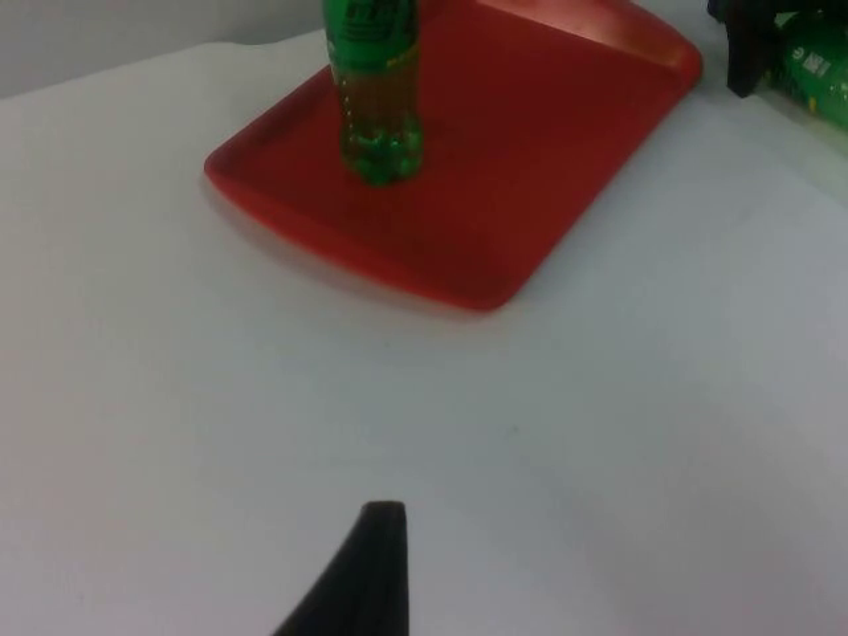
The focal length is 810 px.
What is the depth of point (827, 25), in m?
0.623
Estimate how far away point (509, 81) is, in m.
0.680
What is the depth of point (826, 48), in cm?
61.5
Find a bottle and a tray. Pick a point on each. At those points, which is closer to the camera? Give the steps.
Bottle: pixel (378, 93), depth ≈ 53.7 cm
Tray: pixel (530, 147), depth ≈ 62.2 cm
Compare the depths: 53.7 < 62.2
Closer to the camera: bottle
